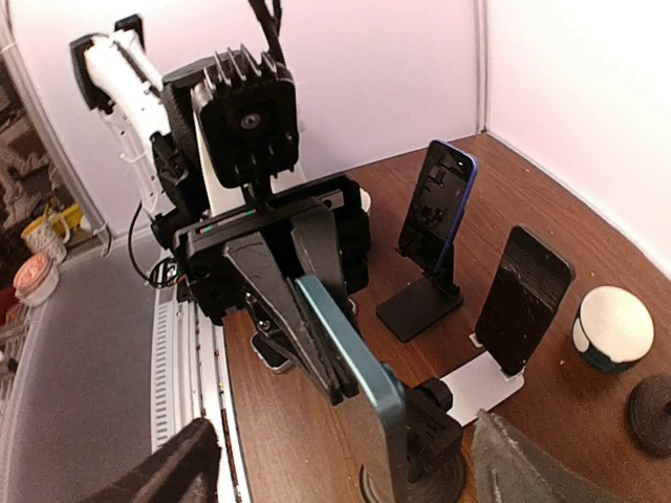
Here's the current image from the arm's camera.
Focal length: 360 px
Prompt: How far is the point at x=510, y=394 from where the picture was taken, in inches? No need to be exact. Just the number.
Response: 14

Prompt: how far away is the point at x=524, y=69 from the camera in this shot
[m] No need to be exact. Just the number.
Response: 0.66

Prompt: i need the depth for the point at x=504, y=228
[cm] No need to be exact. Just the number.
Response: 58

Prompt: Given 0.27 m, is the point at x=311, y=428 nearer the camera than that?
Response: No

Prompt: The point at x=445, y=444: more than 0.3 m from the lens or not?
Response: No

